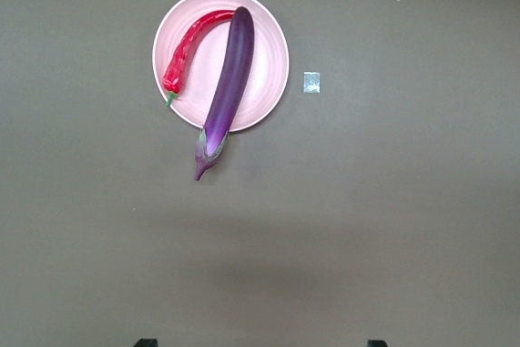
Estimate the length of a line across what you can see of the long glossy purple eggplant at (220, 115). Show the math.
Physical size ≈ 23.2 cm
Edges: (205, 171), (249, 13)
Size in the image = sqrt((249 - 205)^2 + (171 - 13)^2) = 164 px
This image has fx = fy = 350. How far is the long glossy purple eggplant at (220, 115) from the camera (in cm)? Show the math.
Distance = focal length * physical size / size in the image = 350 * 23.2 / 164 = 49.5 cm
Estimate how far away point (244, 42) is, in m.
0.49
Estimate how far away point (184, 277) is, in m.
0.60
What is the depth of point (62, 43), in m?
0.53
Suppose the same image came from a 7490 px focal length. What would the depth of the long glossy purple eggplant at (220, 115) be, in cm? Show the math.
Distance = focal length * physical size / size in the image = 7490 * 23.2 / 164 = 1059.6 cm
